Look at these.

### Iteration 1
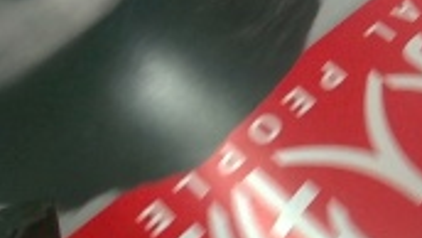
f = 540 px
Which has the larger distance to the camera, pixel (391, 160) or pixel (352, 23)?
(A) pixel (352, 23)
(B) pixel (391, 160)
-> (A) pixel (352, 23)
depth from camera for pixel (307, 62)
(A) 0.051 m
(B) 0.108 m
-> (B) 0.108 m
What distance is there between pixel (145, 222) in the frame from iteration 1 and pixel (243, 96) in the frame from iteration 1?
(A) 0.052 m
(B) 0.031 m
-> (B) 0.031 m

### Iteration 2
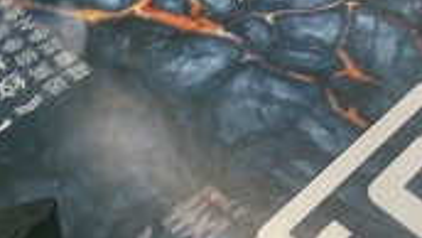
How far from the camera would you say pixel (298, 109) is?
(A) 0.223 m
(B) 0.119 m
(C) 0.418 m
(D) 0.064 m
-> (B) 0.119 m
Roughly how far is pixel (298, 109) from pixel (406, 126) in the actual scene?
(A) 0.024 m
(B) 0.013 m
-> (A) 0.024 m
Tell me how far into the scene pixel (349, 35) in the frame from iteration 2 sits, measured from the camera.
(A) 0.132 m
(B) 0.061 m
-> (A) 0.132 m
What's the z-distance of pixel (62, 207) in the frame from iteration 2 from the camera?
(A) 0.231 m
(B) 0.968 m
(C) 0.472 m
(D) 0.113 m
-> (D) 0.113 m
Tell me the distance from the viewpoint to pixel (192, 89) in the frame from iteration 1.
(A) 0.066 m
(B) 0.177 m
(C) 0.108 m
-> (C) 0.108 m
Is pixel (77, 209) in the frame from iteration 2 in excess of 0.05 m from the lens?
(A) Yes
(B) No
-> (A) Yes
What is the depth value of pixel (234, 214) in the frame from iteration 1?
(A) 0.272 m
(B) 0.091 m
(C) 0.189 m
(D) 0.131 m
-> (B) 0.091 m
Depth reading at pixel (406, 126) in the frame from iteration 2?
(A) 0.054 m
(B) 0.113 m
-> (B) 0.113 m
